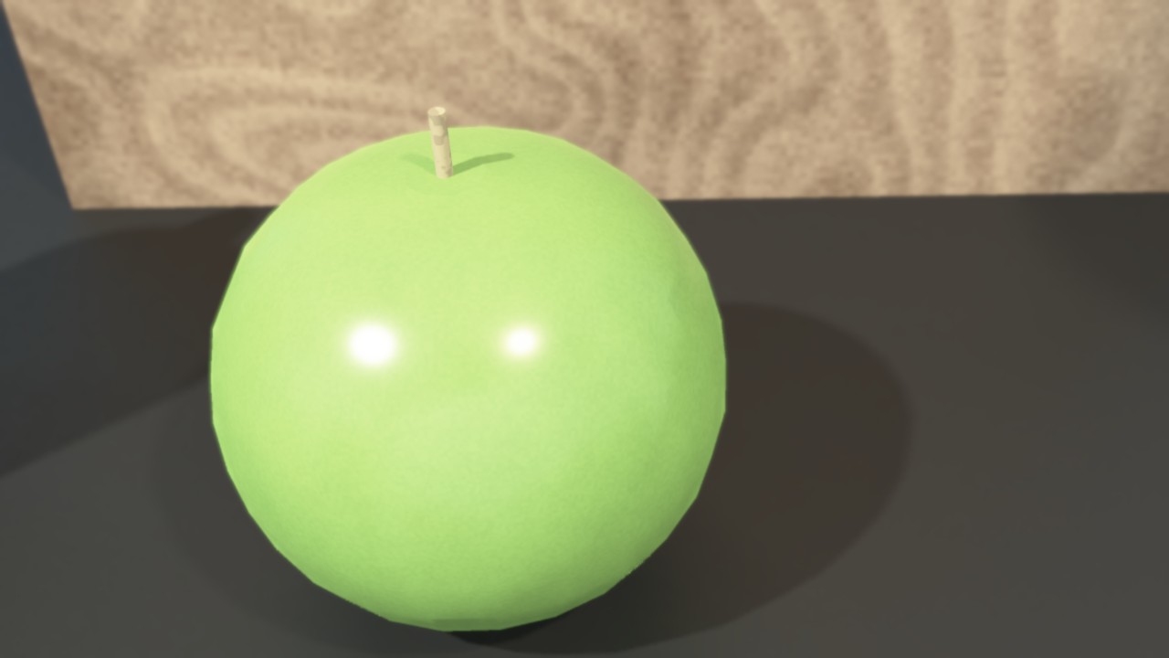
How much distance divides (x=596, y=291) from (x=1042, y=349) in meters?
0.127

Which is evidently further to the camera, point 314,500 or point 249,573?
point 249,573

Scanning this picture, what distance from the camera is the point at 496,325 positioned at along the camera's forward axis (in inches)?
7.02

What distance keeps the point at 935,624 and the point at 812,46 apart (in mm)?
136

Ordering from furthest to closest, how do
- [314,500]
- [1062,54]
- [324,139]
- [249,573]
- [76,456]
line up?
[324,139] > [1062,54] > [76,456] > [249,573] > [314,500]

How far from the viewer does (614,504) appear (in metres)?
0.188

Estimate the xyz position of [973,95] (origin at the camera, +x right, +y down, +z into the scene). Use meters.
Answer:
(0.088, -0.053, 0.303)

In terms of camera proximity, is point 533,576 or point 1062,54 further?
point 1062,54

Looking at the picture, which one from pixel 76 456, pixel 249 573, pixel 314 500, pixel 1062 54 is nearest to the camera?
pixel 314 500

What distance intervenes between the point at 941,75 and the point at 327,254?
168 mm

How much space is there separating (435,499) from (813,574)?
0.260ft

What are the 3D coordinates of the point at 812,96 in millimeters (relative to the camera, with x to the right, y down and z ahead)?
(52, -53, 305)

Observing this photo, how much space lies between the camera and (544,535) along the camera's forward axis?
7.28 inches

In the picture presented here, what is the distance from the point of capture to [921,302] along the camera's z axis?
0.287m

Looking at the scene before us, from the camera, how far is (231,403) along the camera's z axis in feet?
0.633

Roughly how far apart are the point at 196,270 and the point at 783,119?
140mm

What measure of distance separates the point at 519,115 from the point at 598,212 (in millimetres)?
125

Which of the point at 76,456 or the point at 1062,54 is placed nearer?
the point at 76,456

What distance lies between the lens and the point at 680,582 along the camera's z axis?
0.752 feet

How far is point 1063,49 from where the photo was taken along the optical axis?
0.295m

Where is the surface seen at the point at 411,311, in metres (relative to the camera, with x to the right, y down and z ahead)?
(-0.023, -0.002, 0.179)

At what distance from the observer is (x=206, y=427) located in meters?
0.267

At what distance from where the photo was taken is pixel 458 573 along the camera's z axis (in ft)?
0.613
